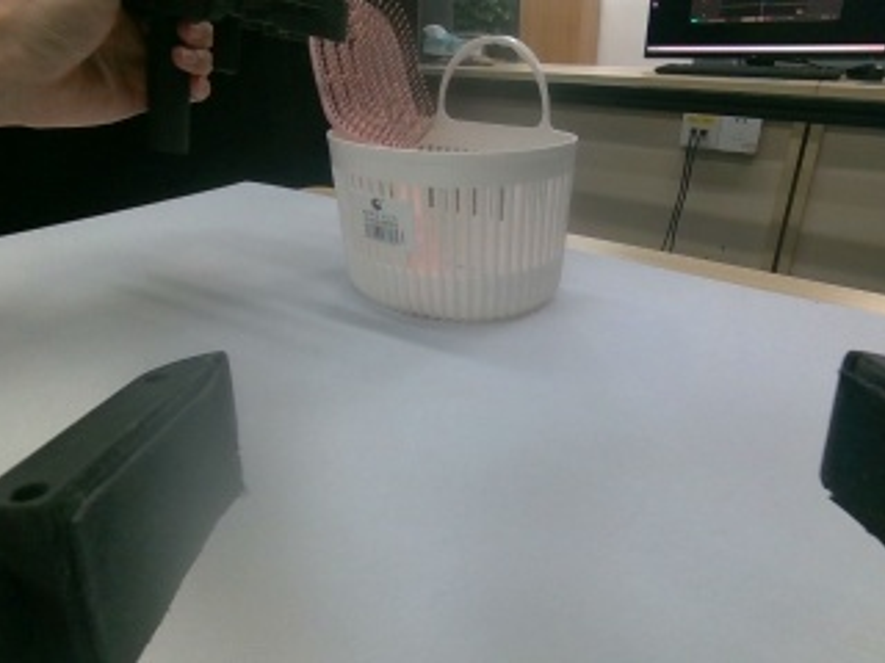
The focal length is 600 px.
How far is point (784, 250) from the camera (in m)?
1.41
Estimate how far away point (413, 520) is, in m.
0.22
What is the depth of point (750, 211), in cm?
141.2
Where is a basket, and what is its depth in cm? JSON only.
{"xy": [452, 205], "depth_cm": 32.2}
